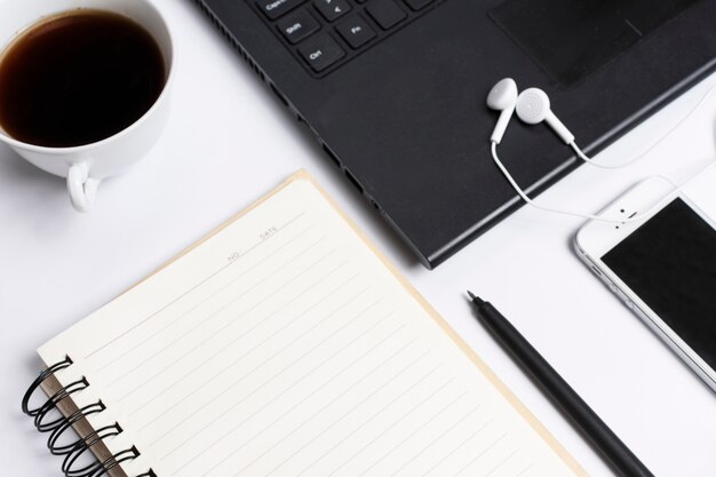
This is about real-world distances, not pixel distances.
Measure point (198, 264) to point (599, 303), straight line. 19 cm
Are the camera and the earbud at (502, 104) more than 40 cm apart? Yes
What is the distance between the camera and the phone screen at (673, 273)? 59 cm
Could you work out the distance between the phone screen at (673, 273) and the earbud at (502, 104)? 11 cm
Would you say the black keyboard key at (321, 52) sits under 83 cm away from the camera? Yes
